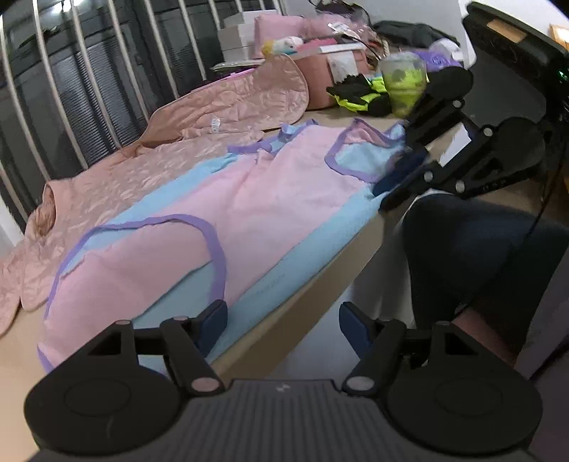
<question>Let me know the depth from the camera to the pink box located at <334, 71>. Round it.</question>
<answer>roughly 20 in</answer>
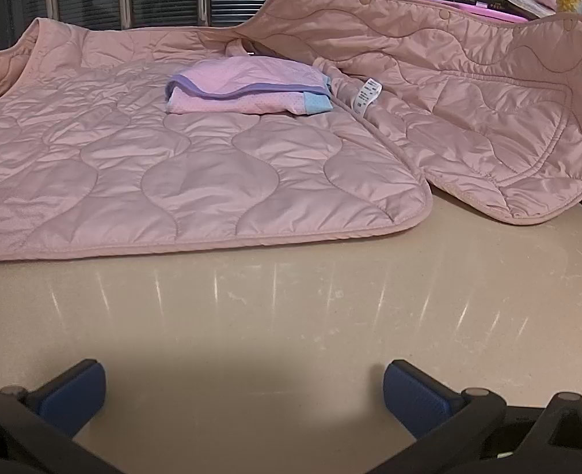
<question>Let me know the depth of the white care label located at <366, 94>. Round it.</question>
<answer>roughly 15 in</answer>
